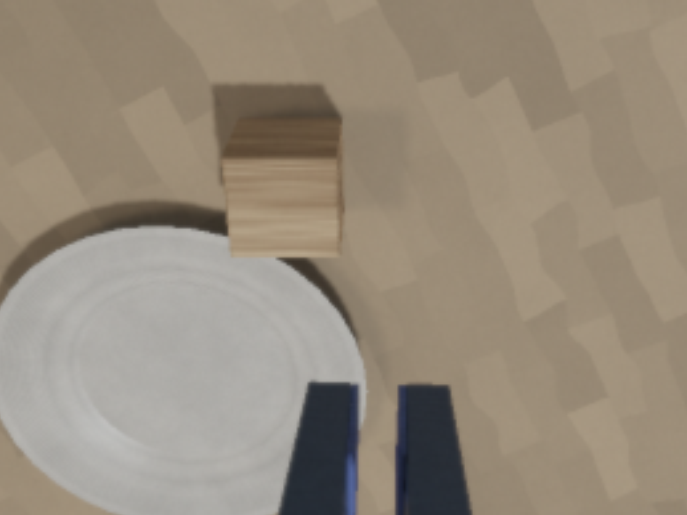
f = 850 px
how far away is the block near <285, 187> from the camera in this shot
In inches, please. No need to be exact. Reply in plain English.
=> It's 14 in away.
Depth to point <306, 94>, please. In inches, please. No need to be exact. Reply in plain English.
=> Close to 16 in.
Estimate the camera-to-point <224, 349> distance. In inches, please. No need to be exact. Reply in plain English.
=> 18 in or so.
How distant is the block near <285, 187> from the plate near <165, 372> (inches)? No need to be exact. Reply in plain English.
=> 6 in or so.
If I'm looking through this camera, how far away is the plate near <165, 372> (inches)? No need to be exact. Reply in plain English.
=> 19 in or so.
